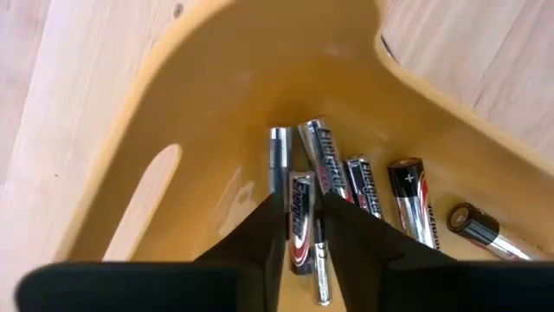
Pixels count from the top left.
> offset fingertips→the black-and-copper battery located at <357, 164>, gripper frame, all three axes
In mm, please. Return JSON. Positive means right and up and forward.
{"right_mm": 23, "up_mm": 12, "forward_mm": 16}
> Where is the silvery battery located at <316, 134> left-right relative to the gripper fingers, and how far? In mm, please. Return JSON. Count right as positive.
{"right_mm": 5}
> vertical offset, wrist-cam image, gripper line to the silvery battery located at <316, 134>
In mm, please. Return JSON. Positive means up.
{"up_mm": 25}
